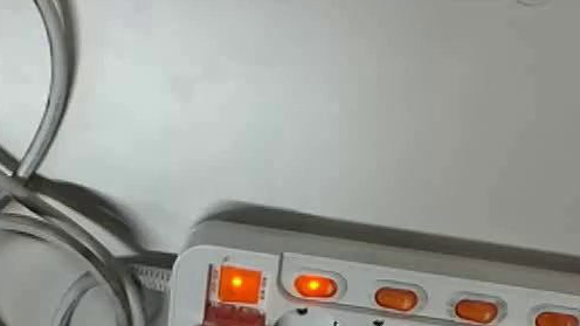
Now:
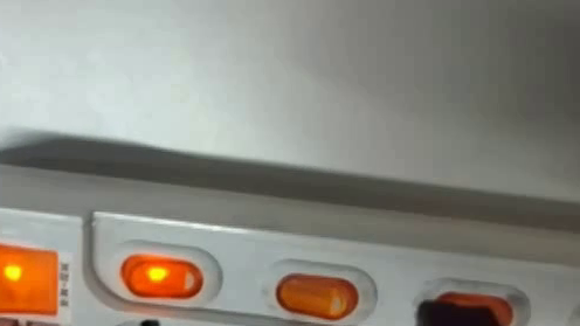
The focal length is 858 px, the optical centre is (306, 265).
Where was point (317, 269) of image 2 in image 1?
[397, 285]
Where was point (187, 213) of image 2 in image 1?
[329, 253]
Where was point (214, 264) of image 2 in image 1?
[343, 280]
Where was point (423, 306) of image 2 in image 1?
[451, 306]
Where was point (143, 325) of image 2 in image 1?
[298, 310]
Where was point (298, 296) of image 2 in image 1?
[386, 298]
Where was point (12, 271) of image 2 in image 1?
[236, 280]
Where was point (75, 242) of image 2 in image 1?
[273, 268]
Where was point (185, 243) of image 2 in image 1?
[329, 269]
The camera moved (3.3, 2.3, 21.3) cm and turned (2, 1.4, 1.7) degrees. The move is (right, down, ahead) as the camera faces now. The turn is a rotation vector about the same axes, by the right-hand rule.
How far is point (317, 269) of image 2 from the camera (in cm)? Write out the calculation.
Match in image 1: (397, 285)
Lens distortion: small
Without the rotation = (397, 285) rotated by (-2, -1.4, -1.7) degrees = (377, 313)
Disparity in x = 377 − 317 = 60 px
Pixels from centre = 377 − 306 = 71 px
Depth = (focal length × move right − pixels from centre × move ahead) ÷ disparity = (858 × 3.3 − 71 × 21.3) ÷ 60 = (2831.4 − 1512.3) ÷ 60 = 1319.1 ÷ 60 = 22.0 cm
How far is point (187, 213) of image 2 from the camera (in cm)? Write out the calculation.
Match in image 1: (329, 253)
Lens distortion: small
Without the rotation = (329, 253) rotated by (-2, -1.4, -1.7) degrees = (308, 283)
Disparity in x = 308 − 187 = 121 px
Pixels from centre = 308 − 306 = 2 px
Depth = (focal length × move right − pixels from centre × move ahead) ÷ disparity = (858 × 3.3 − 2 × 21.3) ÷ 121 = (2831.4 − 42.6) ÷ 121 = 2788.8 ÷ 121 = 23.0 cm
